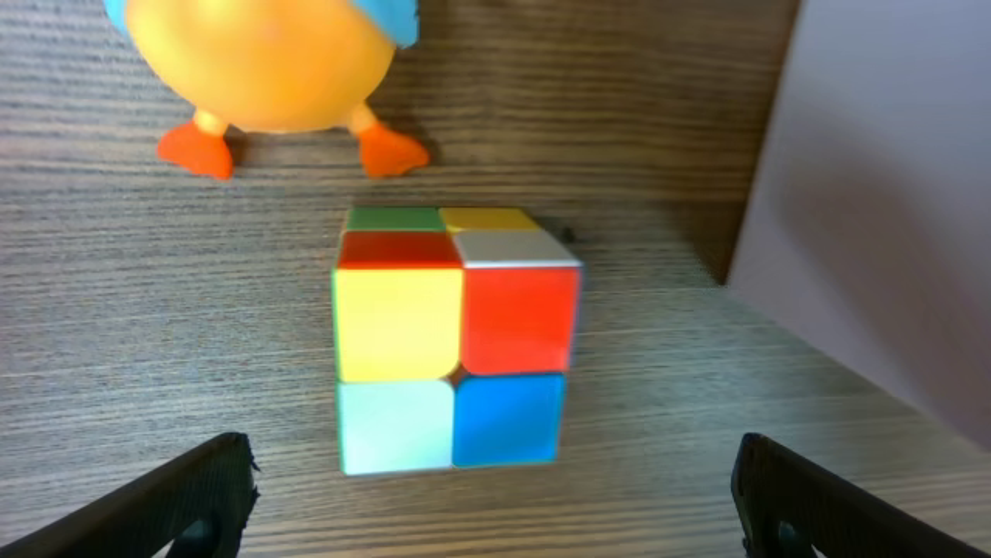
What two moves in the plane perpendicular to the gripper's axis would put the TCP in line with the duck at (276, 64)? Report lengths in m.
Go 0.037 m left and 0.068 m up.
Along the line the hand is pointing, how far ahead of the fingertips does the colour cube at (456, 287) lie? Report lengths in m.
Looks like 0.018 m.
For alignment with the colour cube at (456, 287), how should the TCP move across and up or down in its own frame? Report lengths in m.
Move 0.007 m left and 0.027 m up.
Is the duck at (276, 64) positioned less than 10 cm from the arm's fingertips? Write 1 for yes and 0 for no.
1
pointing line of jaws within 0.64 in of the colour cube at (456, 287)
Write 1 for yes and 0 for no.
0
